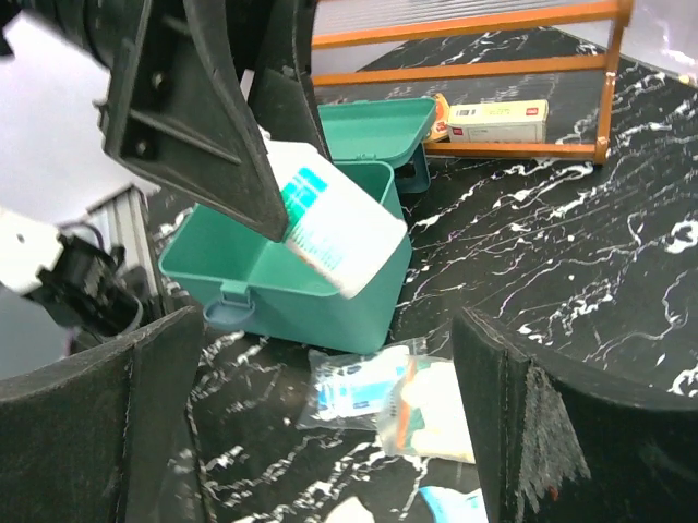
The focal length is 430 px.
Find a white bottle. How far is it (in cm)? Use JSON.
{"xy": [343, 233], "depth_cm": 18.6}
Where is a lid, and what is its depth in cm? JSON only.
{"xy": [384, 130], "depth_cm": 52.3}
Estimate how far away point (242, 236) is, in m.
0.53
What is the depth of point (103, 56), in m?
0.20
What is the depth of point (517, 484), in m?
0.09
